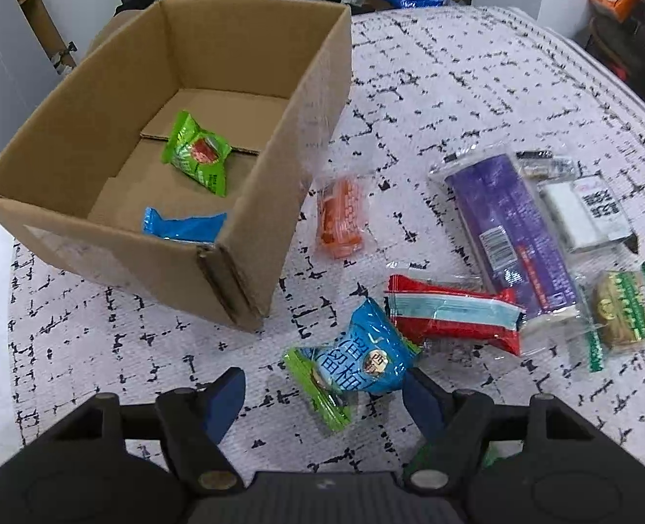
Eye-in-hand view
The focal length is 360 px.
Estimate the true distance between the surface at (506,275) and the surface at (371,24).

12.4 inches

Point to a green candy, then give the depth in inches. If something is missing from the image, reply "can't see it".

(197,156), 8.5 inches

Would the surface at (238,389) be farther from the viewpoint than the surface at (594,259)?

No

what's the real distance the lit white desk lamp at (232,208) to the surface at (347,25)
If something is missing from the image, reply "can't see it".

can't see it

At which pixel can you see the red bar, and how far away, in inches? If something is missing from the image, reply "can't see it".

(454,311), 6.0 inches

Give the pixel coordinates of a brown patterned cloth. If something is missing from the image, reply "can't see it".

can't see it

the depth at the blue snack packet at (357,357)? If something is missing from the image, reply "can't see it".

6.2 inches

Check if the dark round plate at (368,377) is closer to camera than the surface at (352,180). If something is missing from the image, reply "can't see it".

can't see it

